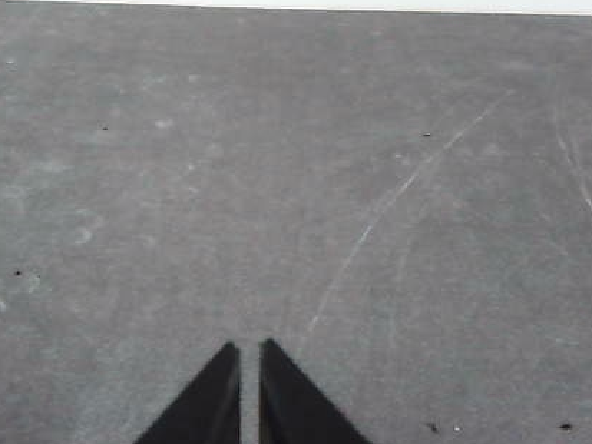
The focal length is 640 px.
Q1. Pick the nearer of pixel (545, 330) and pixel (281, 25).
A1. pixel (545, 330)

Q2. How far into the scene is pixel (330, 310), counting from the camera?
A2. about 31.0 centimeters

Q3. If you stretched a string from pixel (330, 310) straight to pixel (542, 310), how long would it be?
A3. about 10.4 centimeters

Q4. Which is farther away in this picture, pixel (70, 434) or pixel (409, 377)?
A4. pixel (409, 377)

Q5. From where this photo was taken, how far away is pixel (336, 363)?
A5. about 28.3 centimeters

